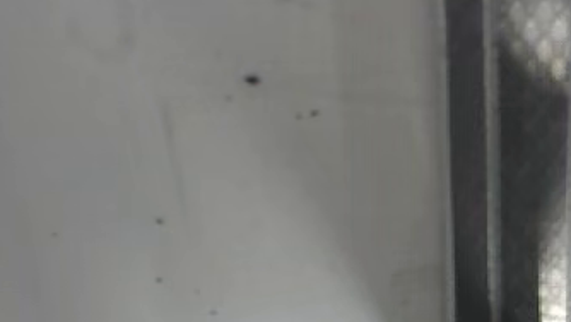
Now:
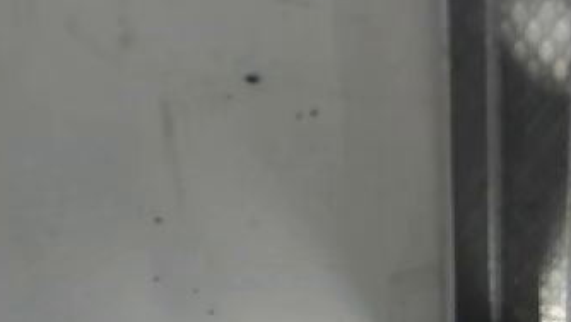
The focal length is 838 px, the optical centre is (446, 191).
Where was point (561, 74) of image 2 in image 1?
[559, 73]
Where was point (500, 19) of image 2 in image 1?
[498, 19]
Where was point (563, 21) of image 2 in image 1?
[560, 20]
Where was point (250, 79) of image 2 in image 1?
[249, 80]
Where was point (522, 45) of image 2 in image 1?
[520, 44]
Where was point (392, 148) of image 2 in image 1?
[392, 148]
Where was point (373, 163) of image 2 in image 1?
[373, 163]
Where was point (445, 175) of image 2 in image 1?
[445, 175]
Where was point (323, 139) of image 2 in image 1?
[324, 140]
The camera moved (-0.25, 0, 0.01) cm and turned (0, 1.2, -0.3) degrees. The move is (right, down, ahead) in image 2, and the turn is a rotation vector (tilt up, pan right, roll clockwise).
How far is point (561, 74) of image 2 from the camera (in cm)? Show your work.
In image 1: (559, 73)
Lens distortion: small
Without the rotation = (559, 73) rotated by (0, -1.2, 0.3) degrees = (542, 74)
Disparity in x = 542 − 561 = -19 px
Pixels from centre = 542 − 446 = 96 px
Depth = (focal length × move right − pixels from centre × move ahead) ÷ disparity = (838 × (-0.25) − 96 × 0.01) ÷ (-19) = (-209.5 − 0.96) ÷ (-19) = -210.46 ÷ (-19) = 11.1 cm
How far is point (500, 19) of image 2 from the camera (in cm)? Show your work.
In image 1: (498, 19)
Lens distortion: small
Without the rotation = (498, 19) rotated by (0, -1.2, 0.3) degrees = (481, 19)
Disparity in x = 481 − 500 = -19 px
Pixels from centre = 481 − 446 = 35 px
Depth = (focal length × move right − pixels from centre × move ahead) ÷ disparity = (838 × (-0.25) − 35 × 0.01) ÷ (-19) = (-209.5 − 0.35) ÷ (-19) = -209.85 ÷ (-19) = 11.0 cm
